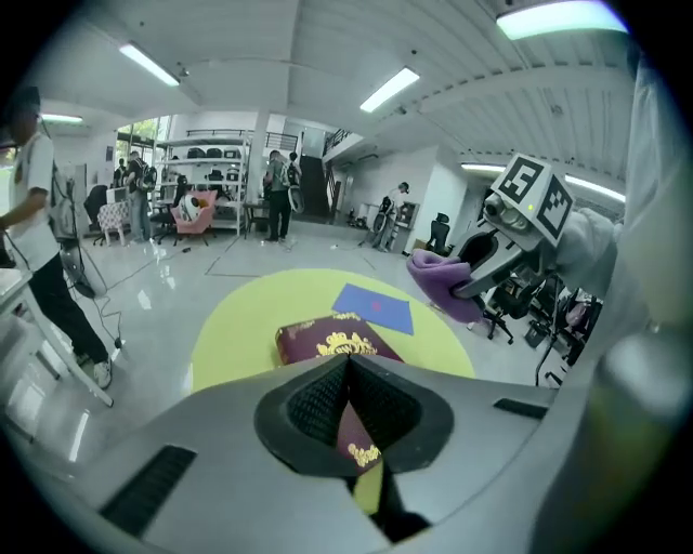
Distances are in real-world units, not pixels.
How far does the point at (479, 341) sit from the point at (216, 272)? A rough figure will do. Answer in a sentence.
Answer:
In the real scene, the point at (216, 272) and the point at (479, 341) are separated by 3.6 m, point to point.
How far is the point at (479, 341) from where the picture was taken? A rough figure will do. Answer in a sentence.
Answer:
Along the camera's viewing axis, the point at (479, 341) is 1.7 m out.
What is the true 3D distance from the point at (370, 255) to the point at (310, 159)? A rough figure will do. Answer in a sentence.
Answer:
The Euclidean distance from the point at (370, 255) to the point at (310, 159) measures 3.6 m.
How far does the camera sit from the point at (270, 228)? A rough figure will do. Answer in a sentence.
Answer:
The point at (270, 228) has a depth from the camera of 3.1 m.
please estimate depth for the point at (248, 250)
A rough figure will do. Tell me briefly.
Answer:
The depth of the point at (248, 250) is 2.6 m.
Given the point at (216, 272) and the point at (310, 159), return the one closer to the camera. Answer in a sentence.
Answer:
Out of the point at (216, 272) and the point at (310, 159), closest to the camera is the point at (216, 272).
